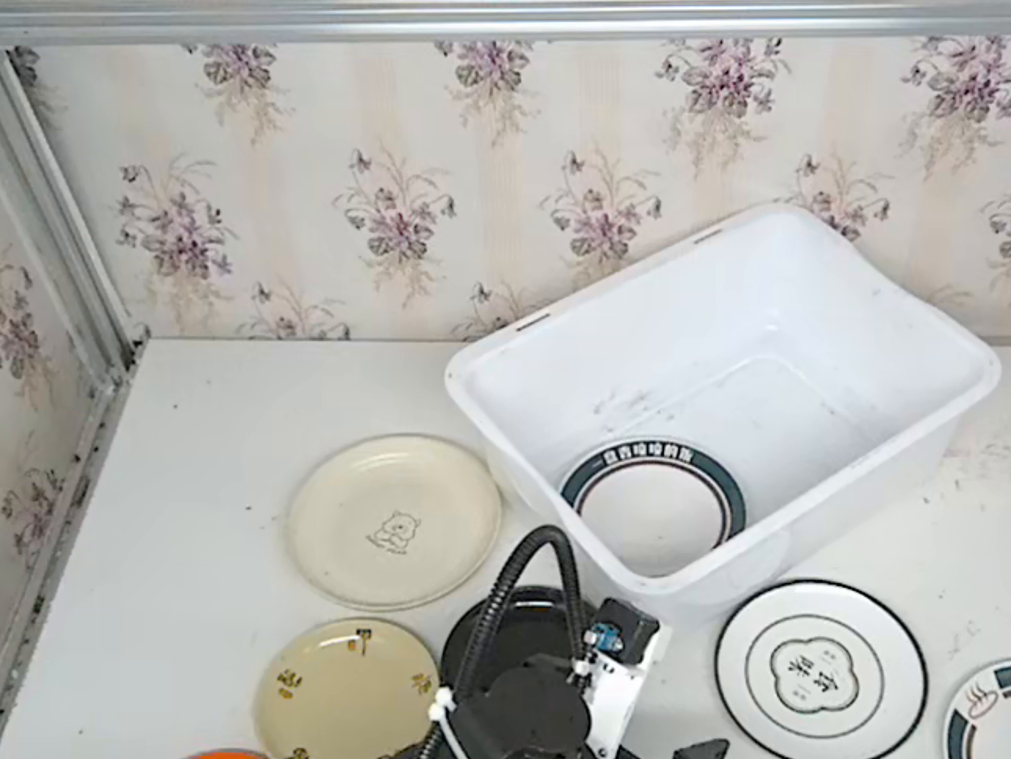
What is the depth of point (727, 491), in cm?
109.2
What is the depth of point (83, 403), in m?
1.226
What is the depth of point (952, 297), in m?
1.260
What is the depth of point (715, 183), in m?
1.159
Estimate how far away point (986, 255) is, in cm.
122.2
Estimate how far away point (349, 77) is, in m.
1.087
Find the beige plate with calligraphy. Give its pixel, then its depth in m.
(321, 687), 0.965 m
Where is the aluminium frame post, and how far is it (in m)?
(123, 335), 1.240 m
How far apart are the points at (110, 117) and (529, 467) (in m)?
0.566
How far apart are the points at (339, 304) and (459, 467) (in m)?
0.266
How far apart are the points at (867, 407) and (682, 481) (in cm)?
22.2
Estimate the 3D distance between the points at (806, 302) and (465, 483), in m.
0.382
